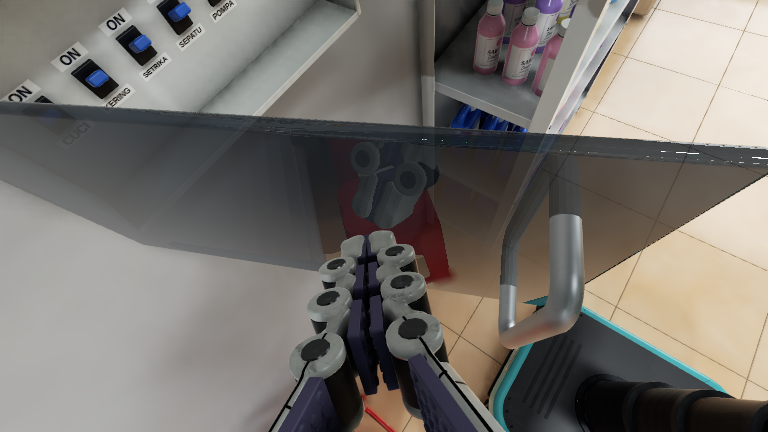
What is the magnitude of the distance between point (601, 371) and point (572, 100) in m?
0.837

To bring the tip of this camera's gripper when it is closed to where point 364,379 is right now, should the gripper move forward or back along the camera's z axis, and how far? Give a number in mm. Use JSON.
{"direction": "back", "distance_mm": 50}

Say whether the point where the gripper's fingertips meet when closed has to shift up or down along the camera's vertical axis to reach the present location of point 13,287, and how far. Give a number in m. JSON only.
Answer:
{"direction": "down", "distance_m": 0.043}

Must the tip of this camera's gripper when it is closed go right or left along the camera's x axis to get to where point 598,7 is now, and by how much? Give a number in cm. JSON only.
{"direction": "right", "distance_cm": 29.4}

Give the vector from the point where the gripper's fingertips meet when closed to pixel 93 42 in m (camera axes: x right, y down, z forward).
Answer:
(-0.214, -0.155, 0.109)

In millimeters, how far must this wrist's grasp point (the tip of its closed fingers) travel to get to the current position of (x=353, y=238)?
18

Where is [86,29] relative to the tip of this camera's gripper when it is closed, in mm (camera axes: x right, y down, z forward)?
(-214, -161, 102)

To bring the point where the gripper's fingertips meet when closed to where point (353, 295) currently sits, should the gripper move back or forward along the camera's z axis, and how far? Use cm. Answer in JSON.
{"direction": "back", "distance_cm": 2.9}

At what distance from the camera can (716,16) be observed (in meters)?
1.796

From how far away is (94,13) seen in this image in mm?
249

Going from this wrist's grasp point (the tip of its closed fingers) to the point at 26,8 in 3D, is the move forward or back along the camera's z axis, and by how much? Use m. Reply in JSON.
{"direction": "forward", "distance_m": 0.073}

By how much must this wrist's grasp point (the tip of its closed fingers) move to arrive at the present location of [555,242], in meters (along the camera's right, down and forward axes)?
(0.062, -0.015, -0.034)

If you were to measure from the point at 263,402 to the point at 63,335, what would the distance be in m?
0.724

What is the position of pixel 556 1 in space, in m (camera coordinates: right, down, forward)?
(0.335, -0.416, 0.659)

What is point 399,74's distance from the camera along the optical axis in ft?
2.311

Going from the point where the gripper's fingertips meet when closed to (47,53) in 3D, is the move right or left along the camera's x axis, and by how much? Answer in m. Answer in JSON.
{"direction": "left", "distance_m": 0.232}

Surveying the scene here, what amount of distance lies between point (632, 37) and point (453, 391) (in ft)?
7.847

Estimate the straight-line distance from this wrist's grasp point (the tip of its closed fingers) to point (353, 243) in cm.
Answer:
1.5

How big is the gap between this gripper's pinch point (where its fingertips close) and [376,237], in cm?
1.5

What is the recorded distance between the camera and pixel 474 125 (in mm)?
950
